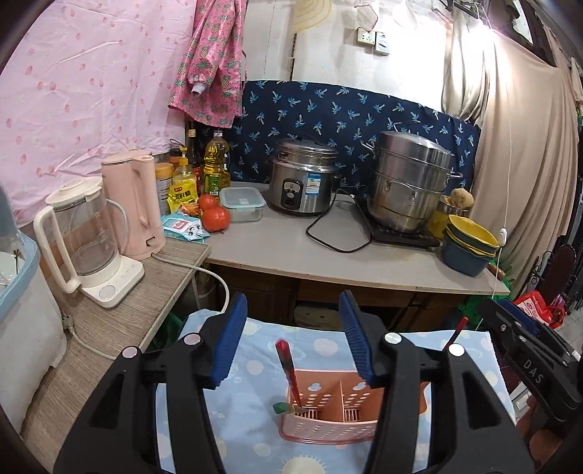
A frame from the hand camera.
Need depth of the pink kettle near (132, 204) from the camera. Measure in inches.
Its depth is about 15.3 in.

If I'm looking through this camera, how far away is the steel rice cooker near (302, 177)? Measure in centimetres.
Close to 73.3 cm.

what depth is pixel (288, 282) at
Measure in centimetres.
I'd estimate 74.7 cm.

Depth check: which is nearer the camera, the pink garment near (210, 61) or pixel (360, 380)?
Pixel (360, 380), it seems.

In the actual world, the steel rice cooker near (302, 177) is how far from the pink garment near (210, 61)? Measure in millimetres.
About 585 mm apart.

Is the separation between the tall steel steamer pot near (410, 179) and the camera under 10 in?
No

